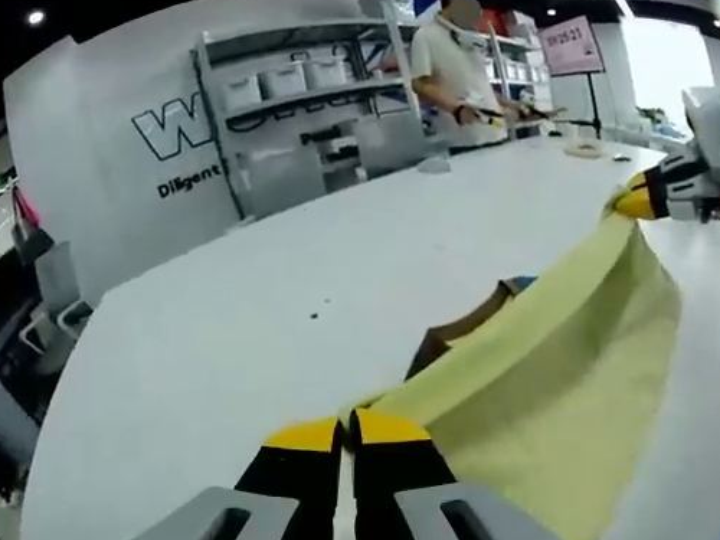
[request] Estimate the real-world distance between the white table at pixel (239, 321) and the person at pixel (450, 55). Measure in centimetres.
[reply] It's about 142.7 centimetres.
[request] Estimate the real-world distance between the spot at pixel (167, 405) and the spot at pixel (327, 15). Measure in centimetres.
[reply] It's about 331.6 centimetres.
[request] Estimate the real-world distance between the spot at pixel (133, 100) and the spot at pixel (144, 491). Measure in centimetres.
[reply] It's about 266.7 centimetres.
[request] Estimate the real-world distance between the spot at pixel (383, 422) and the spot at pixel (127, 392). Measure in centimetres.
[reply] It's about 37.9 centimetres.
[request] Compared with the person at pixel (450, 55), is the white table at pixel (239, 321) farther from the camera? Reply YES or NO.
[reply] NO
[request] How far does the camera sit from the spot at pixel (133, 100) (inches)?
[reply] 64.6 inches.
